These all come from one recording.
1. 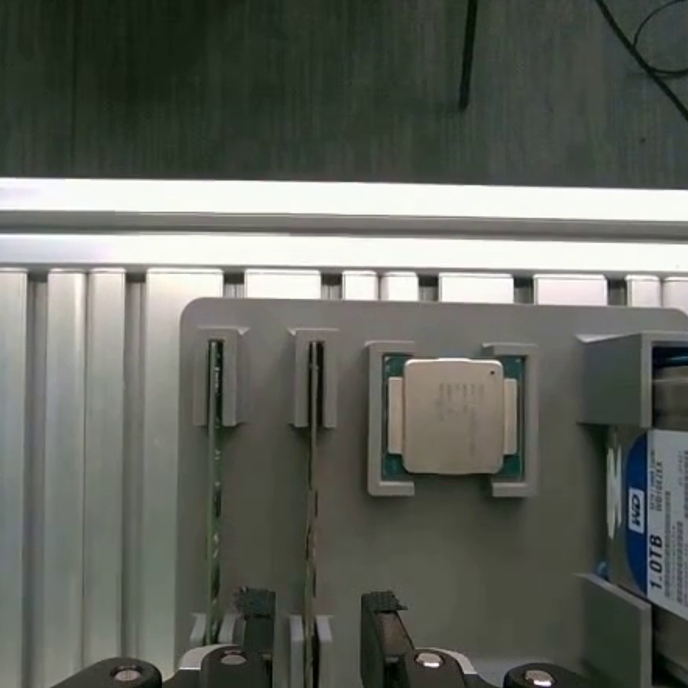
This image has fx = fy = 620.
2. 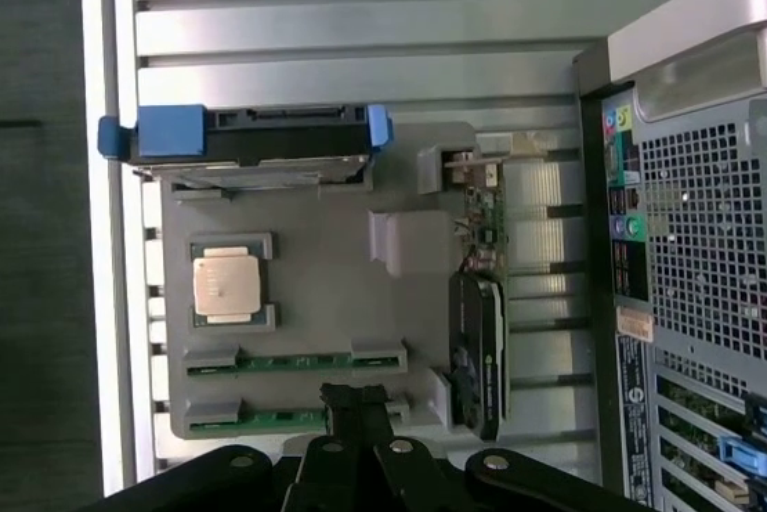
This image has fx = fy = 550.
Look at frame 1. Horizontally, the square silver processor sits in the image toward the right.
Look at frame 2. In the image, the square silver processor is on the left.
